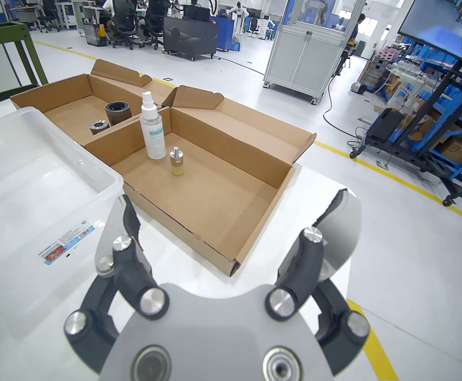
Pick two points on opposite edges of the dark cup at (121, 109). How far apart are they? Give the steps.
Actual size ≈ 5.1 cm
Endpoints: (107, 115), (130, 107)
Apparent size = √((130 - 107)² + (115 - 107)²) = 24 px
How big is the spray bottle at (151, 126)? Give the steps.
Actual size ≈ 13.6 cm
Endpoints: (145, 91), (158, 160)
Apparent size = √((158 - 145)² + (160 - 91)²) = 70 px
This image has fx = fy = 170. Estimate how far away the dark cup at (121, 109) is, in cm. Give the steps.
Distance from the camera = focal length × actual size / apparent size = 170 × 5.1 / 24 = 36.1 cm
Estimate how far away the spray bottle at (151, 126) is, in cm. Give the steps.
Distance from the camera = focal length × actual size / apparent size = 170 × 13.6 / 70 = 33.0 cm
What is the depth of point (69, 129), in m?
0.413
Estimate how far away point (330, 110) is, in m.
2.313
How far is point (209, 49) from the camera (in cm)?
322.3
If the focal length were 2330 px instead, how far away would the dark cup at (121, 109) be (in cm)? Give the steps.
Distance from the camera = focal length × actual size / apparent size = 2330 × 5.1 / 24 = 495.1 cm
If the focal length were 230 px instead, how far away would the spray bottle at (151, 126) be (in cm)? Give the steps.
Distance from the camera = focal length × actual size / apparent size = 230 × 13.6 / 70 = 44.7 cm
